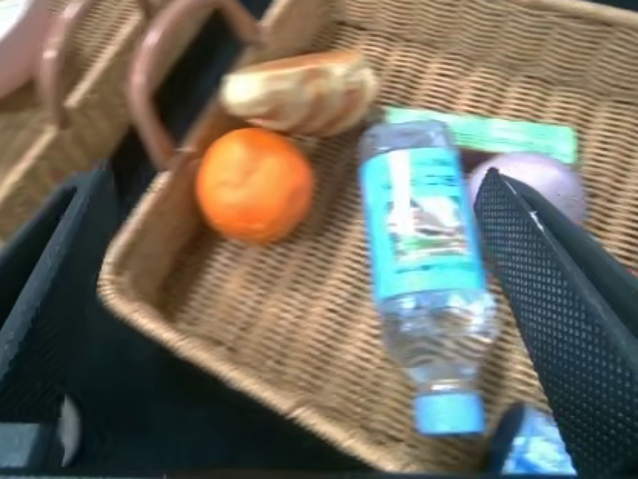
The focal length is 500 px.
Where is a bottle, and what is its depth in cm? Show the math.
Position in the image: (435, 301)
Edges: (392, 123), (466, 433)
Apparent size = sqrt((466 - 392)**2 + (433 - 123)**2) = 319 px
True size ~ 17.3 cm
Depth = focal length * true size / apparent size = 500 * 17.3 / 319 = 27.1 cm
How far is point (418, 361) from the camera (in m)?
0.261
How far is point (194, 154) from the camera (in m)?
0.314
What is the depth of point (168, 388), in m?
0.316
